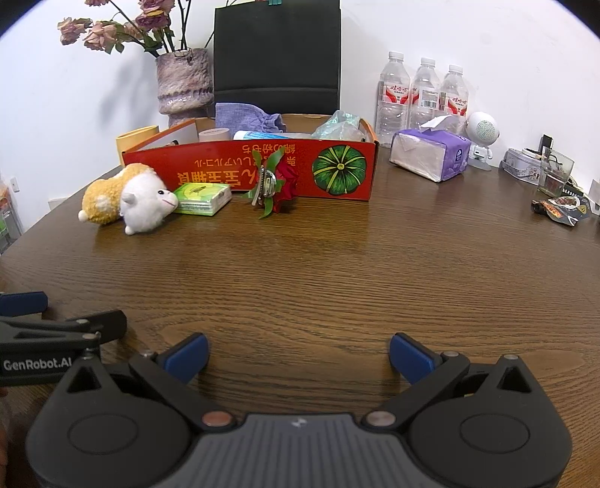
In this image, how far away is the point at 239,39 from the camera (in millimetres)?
397

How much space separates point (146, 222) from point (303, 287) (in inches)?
6.90

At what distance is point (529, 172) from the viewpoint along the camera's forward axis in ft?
1.57

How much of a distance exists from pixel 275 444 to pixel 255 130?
49.6cm

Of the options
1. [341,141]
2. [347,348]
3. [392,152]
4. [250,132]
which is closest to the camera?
[347,348]

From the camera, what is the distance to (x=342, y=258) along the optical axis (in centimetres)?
22.7

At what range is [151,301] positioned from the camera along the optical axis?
0.603 ft

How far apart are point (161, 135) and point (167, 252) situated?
0.27m

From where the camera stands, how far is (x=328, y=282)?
0.20 metres

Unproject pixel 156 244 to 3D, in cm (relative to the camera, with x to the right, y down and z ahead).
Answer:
(-14.2, -2.5, 24.4)

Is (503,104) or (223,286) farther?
(503,104)

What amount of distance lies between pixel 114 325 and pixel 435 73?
68.5 centimetres

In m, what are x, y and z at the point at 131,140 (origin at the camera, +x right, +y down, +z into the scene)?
(-0.325, -0.245, 0.416)

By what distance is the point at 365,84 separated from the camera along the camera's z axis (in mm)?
520

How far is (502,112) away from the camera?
47.7cm

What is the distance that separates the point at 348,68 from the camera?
19.73 inches

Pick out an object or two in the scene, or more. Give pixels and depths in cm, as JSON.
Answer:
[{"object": "red cardboard box", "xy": [247, 169], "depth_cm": 30.3}, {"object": "white round gadget", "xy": [481, 135], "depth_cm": 47.6}, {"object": "yellow-and-white plush toy", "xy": [127, 198], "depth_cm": 22.7}, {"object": "black chair", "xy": [277, 52], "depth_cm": 40.8}, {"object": "purple tissue pack", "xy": [431, 158], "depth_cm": 37.9}, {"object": "green packet", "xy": [202, 197], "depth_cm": 27.8}]

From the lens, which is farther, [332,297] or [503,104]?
[503,104]
